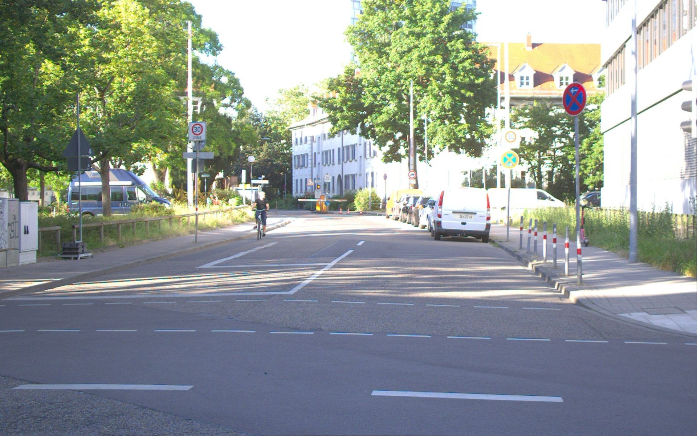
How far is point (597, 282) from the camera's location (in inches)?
869

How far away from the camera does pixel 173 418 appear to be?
28.5 feet

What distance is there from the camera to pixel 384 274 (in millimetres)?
24529

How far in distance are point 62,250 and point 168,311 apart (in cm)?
1626

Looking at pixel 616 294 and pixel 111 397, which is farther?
pixel 616 294

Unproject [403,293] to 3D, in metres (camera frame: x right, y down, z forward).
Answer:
(0.94, 1.30, 20.26)

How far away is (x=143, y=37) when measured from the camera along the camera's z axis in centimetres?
4211

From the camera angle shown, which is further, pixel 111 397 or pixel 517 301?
pixel 517 301

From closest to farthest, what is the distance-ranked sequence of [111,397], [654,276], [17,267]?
[111,397] < [654,276] < [17,267]

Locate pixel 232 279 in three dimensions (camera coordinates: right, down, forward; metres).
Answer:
(-2.14, 1.24, 23.51)

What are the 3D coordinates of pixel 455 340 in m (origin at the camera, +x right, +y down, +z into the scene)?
(1.22, 1.40, 13.89)

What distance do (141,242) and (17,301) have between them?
1721 centimetres

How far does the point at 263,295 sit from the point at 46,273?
7512 millimetres

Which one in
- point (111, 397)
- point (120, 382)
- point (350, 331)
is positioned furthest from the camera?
point (350, 331)

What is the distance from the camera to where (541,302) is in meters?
19.5

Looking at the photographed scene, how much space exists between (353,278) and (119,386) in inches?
519

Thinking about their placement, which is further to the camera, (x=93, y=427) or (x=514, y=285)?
(x=514, y=285)

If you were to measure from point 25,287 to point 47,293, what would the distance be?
38cm

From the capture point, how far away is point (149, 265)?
2959 centimetres

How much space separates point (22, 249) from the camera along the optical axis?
26640mm

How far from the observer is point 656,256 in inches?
1089

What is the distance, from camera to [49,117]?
36.6 meters

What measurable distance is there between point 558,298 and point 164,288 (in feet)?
22.6
